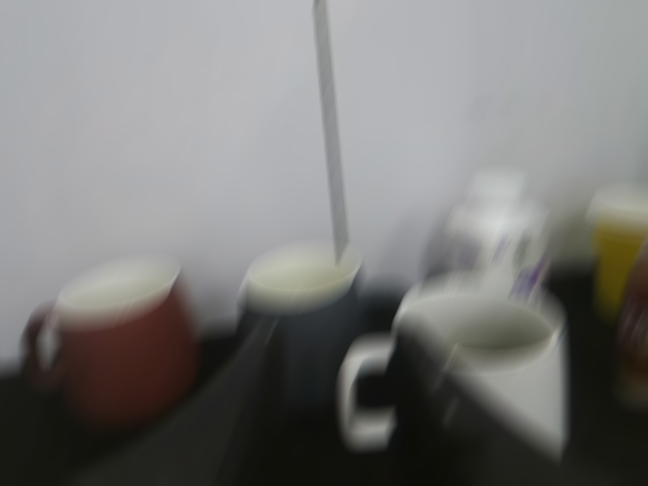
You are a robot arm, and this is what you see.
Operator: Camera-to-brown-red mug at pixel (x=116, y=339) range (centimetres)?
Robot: 31.1
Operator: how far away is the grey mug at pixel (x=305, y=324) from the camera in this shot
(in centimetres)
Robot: 30.2
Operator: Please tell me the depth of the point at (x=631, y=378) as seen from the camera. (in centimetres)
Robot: 30.4
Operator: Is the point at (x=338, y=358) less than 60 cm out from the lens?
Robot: Yes.
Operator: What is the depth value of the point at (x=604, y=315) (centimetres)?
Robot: 40.5
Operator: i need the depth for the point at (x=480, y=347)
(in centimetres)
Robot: 26.6
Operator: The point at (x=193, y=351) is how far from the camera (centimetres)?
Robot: 36.1
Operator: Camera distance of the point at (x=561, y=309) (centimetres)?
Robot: 42.2
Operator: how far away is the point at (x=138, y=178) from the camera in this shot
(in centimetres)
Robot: 39.7
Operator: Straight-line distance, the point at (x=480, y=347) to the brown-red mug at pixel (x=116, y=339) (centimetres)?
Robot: 21.6
